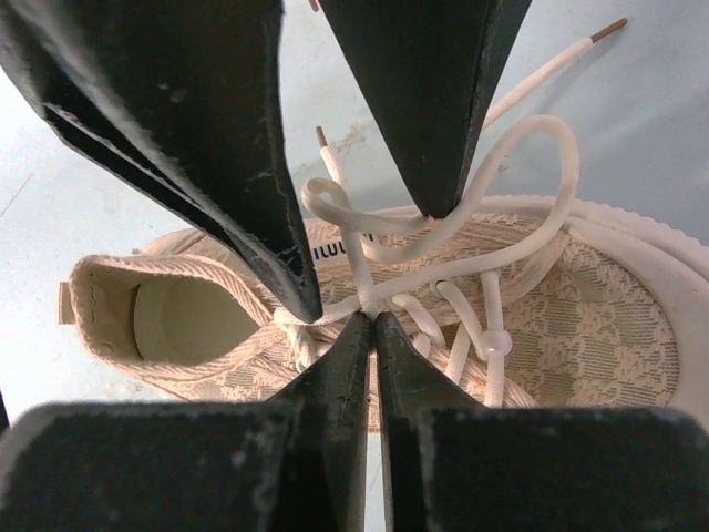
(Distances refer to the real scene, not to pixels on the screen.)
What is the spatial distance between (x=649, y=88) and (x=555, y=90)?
1.42 inches

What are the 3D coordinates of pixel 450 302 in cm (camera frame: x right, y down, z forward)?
(3.2, 1.2, 15.6)

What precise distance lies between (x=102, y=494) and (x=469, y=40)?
94 mm

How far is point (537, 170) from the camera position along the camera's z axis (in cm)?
20.0

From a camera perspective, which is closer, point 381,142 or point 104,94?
point 104,94

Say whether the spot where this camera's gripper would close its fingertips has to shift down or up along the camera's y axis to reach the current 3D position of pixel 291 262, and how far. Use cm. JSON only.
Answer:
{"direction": "up", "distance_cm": 1.9}

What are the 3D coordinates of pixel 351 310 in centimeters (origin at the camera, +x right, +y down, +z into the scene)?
(-0.1, 1.4, 15.0)

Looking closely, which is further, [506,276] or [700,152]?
[700,152]

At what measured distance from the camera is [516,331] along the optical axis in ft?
0.54

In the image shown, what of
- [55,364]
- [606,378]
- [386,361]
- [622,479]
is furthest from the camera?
[55,364]

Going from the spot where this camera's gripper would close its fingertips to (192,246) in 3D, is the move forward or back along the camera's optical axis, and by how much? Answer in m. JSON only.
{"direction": "forward", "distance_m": 0.028}

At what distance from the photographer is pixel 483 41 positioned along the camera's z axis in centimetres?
9.3

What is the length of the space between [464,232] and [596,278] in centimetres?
4.4

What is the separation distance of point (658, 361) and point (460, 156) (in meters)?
0.09

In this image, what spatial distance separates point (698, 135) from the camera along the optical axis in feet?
0.59

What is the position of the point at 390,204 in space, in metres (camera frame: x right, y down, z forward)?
(0.017, -0.029, 0.222)

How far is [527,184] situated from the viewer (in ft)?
0.66

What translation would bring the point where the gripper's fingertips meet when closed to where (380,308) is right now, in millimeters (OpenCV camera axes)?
(3, -4, 8)

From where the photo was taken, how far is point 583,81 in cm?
19.6

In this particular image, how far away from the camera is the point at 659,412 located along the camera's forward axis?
34 millimetres

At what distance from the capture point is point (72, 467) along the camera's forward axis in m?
0.03

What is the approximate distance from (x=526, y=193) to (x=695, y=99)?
7.3 centimetres

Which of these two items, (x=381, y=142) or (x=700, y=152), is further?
(x=381, y=142)

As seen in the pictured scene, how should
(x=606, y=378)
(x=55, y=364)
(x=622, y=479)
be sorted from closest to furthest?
(x=622, y=479), (x=606, y=378), (x=55, y=364)

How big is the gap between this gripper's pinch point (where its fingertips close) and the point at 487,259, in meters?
0.04

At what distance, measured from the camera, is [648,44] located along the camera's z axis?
188 millimetres

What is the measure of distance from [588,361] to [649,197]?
0.08 m
